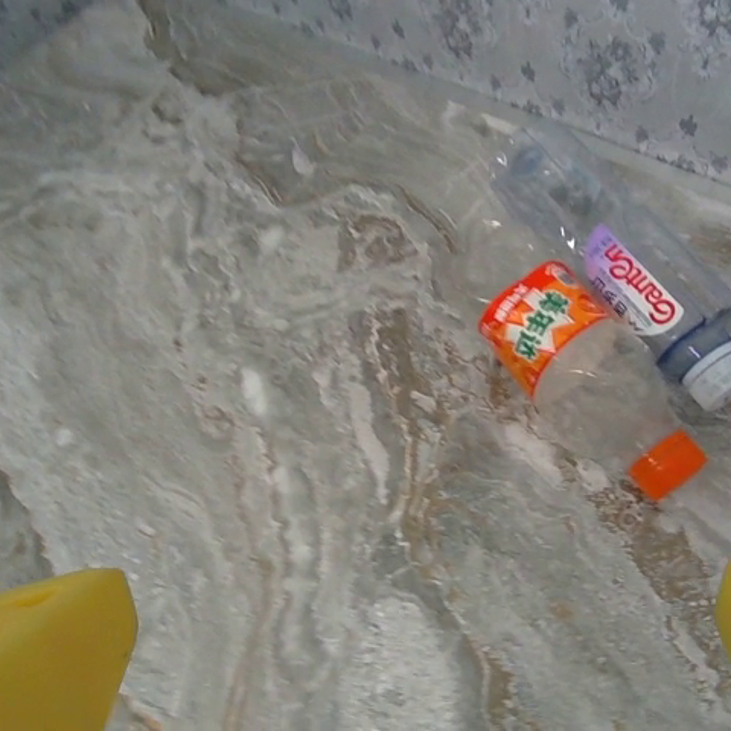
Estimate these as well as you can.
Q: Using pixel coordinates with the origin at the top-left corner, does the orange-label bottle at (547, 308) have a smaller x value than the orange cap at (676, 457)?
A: yes
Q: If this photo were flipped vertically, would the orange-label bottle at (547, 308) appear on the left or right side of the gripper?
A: right
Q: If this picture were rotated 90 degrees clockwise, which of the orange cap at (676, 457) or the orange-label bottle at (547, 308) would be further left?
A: the orange cap
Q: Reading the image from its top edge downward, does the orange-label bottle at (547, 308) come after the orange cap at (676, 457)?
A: no
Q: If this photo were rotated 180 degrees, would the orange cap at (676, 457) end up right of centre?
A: no
